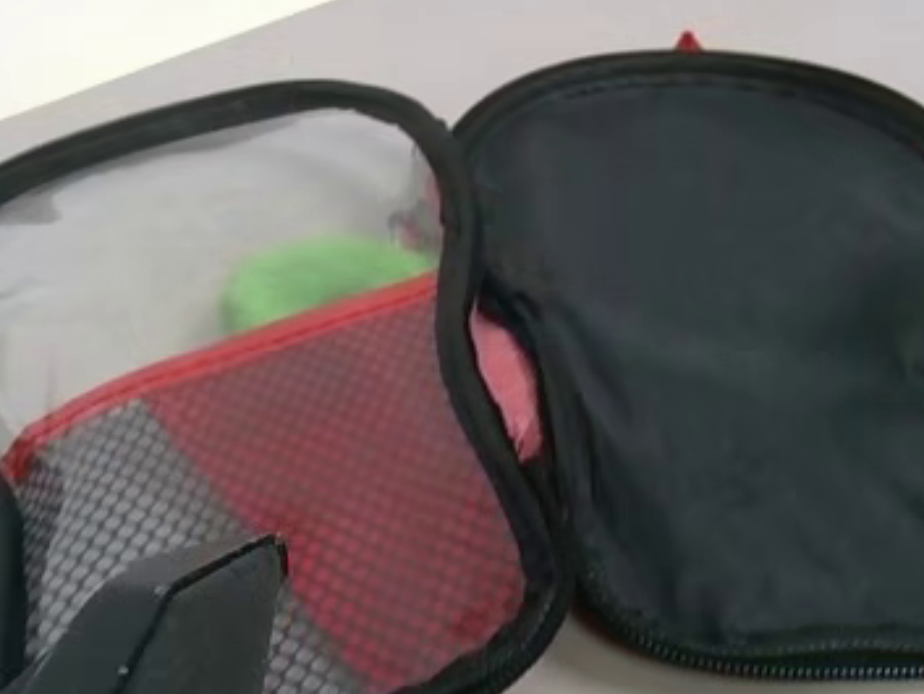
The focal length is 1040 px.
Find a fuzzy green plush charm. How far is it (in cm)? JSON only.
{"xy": [297, 278], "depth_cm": 29.5}
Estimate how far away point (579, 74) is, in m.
0.37
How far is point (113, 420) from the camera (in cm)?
25.0
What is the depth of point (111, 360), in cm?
27.5
